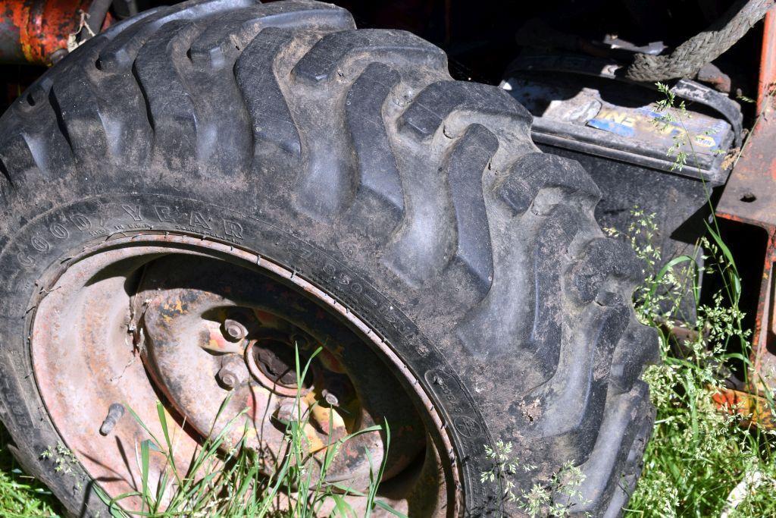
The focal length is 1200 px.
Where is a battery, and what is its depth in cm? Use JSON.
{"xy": [633, 142], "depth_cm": 132.9}
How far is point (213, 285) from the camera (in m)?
1.253
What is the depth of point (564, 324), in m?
1.156
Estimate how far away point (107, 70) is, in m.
1.185
